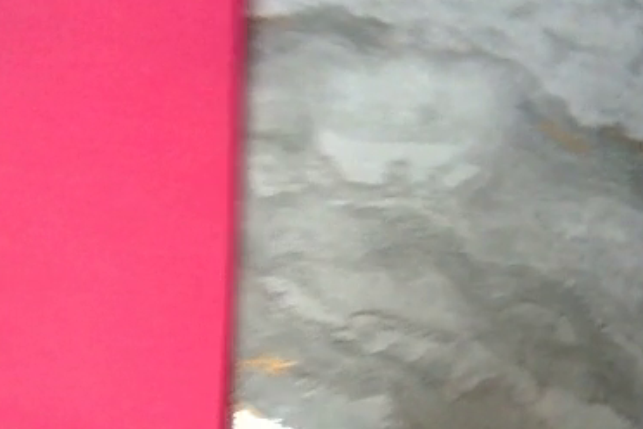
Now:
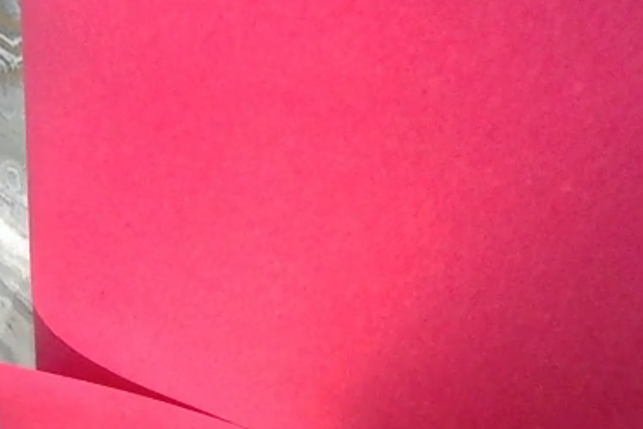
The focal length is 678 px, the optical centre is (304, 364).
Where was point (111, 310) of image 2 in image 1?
out of view
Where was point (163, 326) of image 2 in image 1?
out of view
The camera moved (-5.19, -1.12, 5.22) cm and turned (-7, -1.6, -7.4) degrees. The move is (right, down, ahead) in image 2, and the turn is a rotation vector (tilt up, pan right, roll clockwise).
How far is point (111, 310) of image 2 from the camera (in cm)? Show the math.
Same point in image 1: out of view, so can't triangulate
Depth ≈ 9.9 cm
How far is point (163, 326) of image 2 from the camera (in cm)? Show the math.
Same point in image 1: out of view, so can't triangulate
Depth ≈ 9.4 cm
